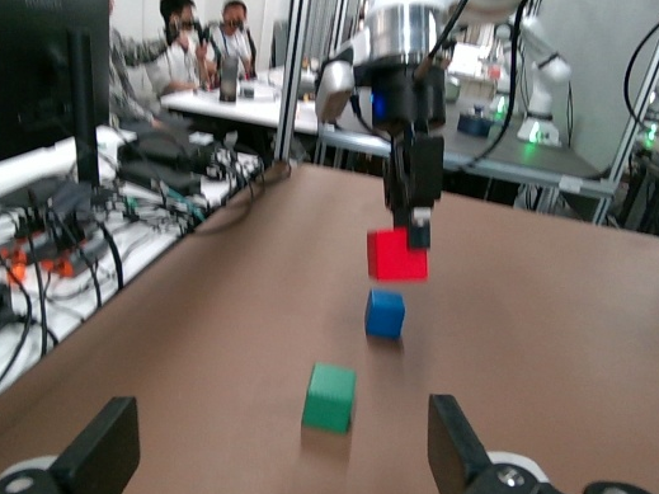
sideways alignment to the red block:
Right 3.6 inches
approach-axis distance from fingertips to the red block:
13.0 inches
